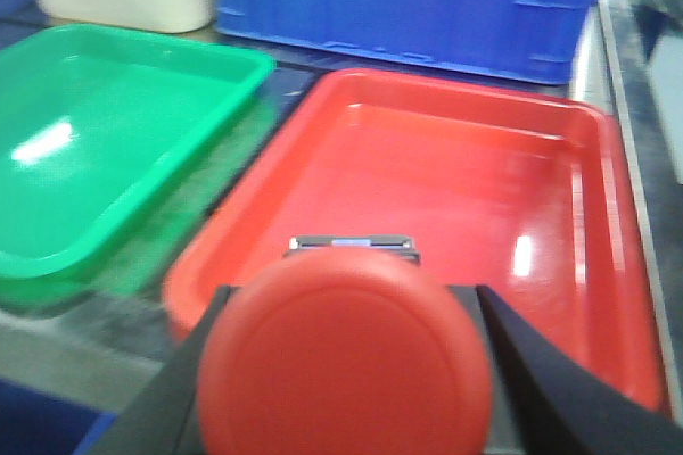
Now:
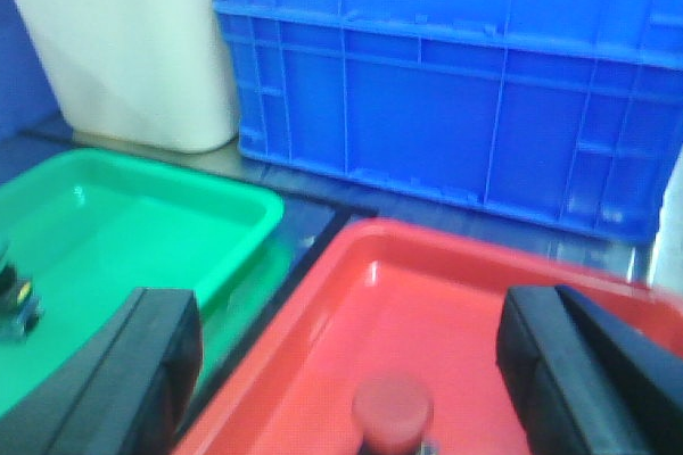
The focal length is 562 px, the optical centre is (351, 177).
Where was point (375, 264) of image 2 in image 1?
[354, 104]
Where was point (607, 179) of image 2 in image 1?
[537, 29]
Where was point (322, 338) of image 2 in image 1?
[322, 147]
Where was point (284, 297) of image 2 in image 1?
[283, 126]
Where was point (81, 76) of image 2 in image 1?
out of view
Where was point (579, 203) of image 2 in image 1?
[514, 52]
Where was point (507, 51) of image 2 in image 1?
out of view
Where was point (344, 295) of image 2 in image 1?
[334, 121]
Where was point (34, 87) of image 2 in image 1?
out of view
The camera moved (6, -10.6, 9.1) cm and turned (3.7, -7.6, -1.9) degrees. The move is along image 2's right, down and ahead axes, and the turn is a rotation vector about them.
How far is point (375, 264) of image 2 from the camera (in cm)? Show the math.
Match in image 1: (354, 104)
Lens distortion: small
Corrected for the turn = (354, 104) rotated by (-3.7, 7.6, 1.9) degrees = (431, 142)
Shift in y = 142 - 264 = -122 px
Pixels from centre = 142 - 177 = -35 px
Depth = (focal length · move down - pixels from centre · move ahead) / shift = (562 · (-10.6) - (-35) · 9.1) / (-122) = (-5957.2 - (-318.5)) / (-122) = -5638.7 / (-122) = 46.2 cm
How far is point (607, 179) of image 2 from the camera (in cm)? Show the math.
Match in image 1: (537, 29)
Lens distortion: small
Corrected for the turn = (537, 29) rotated by (-3.7, 7.6, 1.9) degrees = (625, 68)
Shift in y = 68 - 179 = -111 px
Pixels from centre = 68 - 177 = -109 px
Depth = (focal length · move down - pixels from centre · move ahead) / shift = (562 · (-10.6) - (-109) · 9.1) / (-111) = (-5957.2 - (-991.9)) / (-111) = -4965.3 / (-111) = 44.7 cm
